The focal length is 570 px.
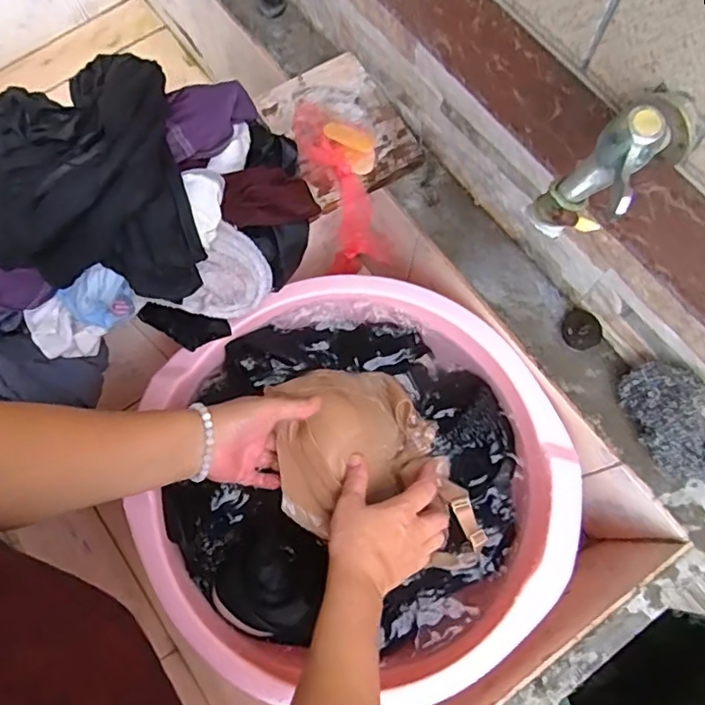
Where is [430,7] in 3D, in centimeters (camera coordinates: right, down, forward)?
(6.7, -29.8, 50.4)

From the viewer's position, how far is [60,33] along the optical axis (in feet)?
2.987

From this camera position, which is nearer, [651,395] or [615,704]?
[651,395]

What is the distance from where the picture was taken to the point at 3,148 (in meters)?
0.421

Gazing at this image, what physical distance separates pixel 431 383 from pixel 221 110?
33.6cm

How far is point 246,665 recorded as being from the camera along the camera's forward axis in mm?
479

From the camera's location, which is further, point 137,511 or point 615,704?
point 615,704

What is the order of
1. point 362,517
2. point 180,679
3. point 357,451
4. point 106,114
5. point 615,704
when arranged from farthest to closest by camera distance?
1. point 615,704
2. point 180,679
3. point 357,451
4. point 362,517
5. point 106,114

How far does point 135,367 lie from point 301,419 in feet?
0.780

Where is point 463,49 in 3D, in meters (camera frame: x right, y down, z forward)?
(0.095, -0.259, 0.500)

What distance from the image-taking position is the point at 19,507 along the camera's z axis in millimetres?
375

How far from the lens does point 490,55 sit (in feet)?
1.557

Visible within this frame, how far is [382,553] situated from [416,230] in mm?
331

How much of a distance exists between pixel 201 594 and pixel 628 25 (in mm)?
546

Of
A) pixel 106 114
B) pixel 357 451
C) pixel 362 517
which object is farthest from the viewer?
pixel 357 451

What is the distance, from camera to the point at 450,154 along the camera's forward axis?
0.613m

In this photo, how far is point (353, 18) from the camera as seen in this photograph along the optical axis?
0.618 m

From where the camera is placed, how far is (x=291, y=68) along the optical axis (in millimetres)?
670

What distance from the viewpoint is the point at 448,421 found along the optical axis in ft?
1.898

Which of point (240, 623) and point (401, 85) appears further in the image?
point (401, 85)

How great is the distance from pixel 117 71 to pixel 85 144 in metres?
0.078

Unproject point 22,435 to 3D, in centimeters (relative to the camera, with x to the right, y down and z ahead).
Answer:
(-21.7, 5.5, 36.9)

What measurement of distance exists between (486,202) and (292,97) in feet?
0.801
